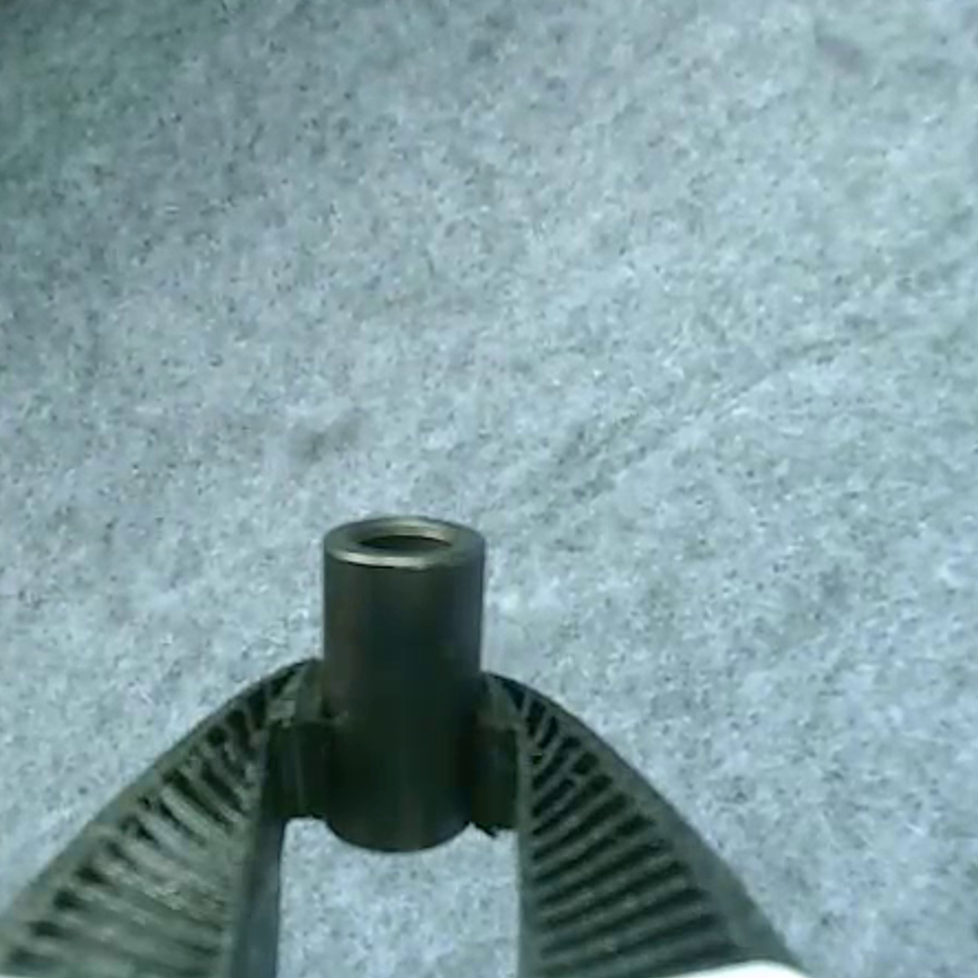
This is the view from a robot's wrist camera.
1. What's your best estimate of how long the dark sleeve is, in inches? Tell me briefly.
Probably 1.6 inches.
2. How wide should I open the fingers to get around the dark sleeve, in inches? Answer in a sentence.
It measures about 0.7 inches.
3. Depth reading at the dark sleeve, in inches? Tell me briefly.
Close to 4.4 inches.
